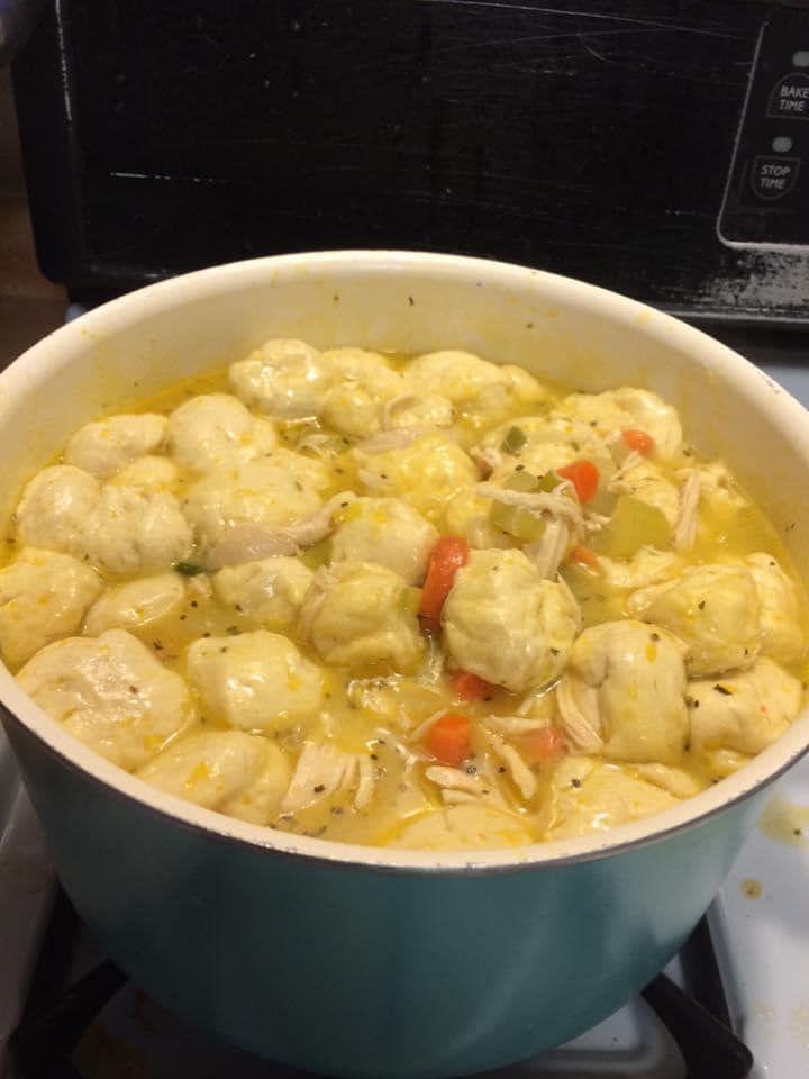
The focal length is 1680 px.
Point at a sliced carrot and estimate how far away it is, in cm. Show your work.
Pixel: (441, 578)
Endpoints: (425, 628), (455, 536)
Size in the image = √((455 - 425)² + (628 - 536)²) = 97 px
Real size ≈ 2.8 cm
Distance from the camera = focal length × real size / size in the image = 1680 × 2.8 / 97 = 48.5 cm
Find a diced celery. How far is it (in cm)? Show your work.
Pixel: (632, 528)
Endpoints: (590, 545), (664, 515)
Size in the image = √((664 - 590)² + (545 - 515)²) = 80 px
Real size ≈ 2.4 cm
Distance from the camera = focal length × real size / size in the image = 1680 × 2.4 / 80 = 50.4 cm
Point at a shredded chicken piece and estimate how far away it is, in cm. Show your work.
Pixel: (275, 536)
Endpoints: (207, 561), (355, 497)
Size in the image = √((355 - 207)² + (561 - 497)²) = 161 px
Real size ≈ 4.7 cm
Distance from the camera = focal length × real size / size in the image = 1680 × 4.7 / 161 = 49.0 cm
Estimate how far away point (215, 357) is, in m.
0.568
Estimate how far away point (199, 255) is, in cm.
61.2
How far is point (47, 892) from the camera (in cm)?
47.9
